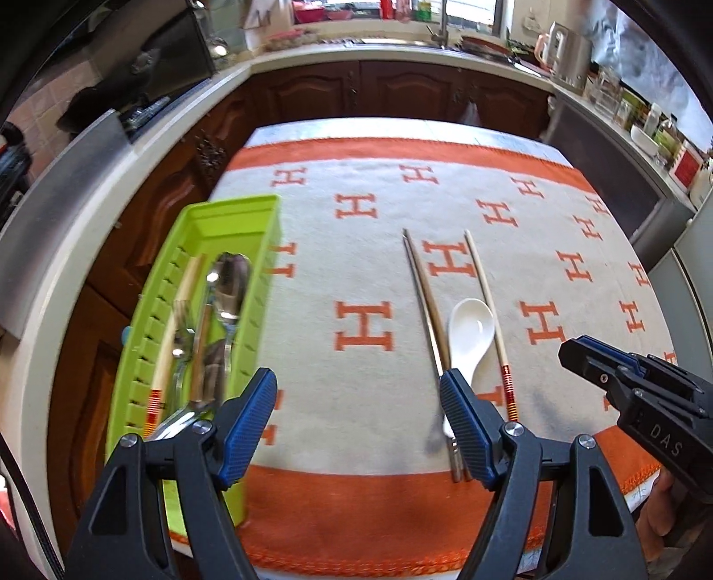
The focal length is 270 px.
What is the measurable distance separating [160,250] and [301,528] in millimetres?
451

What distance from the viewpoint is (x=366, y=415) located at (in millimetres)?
190

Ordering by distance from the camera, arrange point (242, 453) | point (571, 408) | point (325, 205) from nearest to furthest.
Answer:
point (242, 453), point (571, 408), point (325, 205)

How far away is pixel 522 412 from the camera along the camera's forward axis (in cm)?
18.1

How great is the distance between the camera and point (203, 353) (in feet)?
0.663

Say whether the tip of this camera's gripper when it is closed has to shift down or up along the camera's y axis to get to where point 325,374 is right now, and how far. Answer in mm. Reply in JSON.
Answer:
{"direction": "down", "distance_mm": 21}

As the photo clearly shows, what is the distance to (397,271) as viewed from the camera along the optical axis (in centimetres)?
25.4

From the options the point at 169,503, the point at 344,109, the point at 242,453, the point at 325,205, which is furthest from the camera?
the point at 344,109

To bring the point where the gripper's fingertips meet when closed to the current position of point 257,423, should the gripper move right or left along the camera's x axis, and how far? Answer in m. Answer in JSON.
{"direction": "left", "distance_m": 0.036}

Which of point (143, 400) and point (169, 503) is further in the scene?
point (143, 400)

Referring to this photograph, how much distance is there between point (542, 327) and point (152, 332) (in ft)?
1.207

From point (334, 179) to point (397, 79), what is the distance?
685mm

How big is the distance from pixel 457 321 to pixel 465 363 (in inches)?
1.49

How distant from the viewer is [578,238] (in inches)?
10.95

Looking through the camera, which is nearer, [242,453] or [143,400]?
[242,453]

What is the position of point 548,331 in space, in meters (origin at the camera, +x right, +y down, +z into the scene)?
(0.187, 0.028, 0.215)

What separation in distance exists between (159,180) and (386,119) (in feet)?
1.423

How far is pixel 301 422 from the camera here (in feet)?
0.618

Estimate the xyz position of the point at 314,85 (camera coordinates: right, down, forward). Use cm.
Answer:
(-13.0, -70.8, 68.3)

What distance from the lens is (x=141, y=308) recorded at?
0.625 ft

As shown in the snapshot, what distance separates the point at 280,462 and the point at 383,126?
0.520 m

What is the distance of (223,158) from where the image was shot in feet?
1.800

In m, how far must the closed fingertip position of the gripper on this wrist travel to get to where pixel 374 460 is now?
0.090

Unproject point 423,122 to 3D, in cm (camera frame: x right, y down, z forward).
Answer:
(13.5, -35.3, 44.3)

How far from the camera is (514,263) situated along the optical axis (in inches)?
10.11

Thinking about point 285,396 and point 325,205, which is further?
point 325,205

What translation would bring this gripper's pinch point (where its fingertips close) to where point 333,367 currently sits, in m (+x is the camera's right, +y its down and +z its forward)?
(-0.016, 0.016, 0.080)
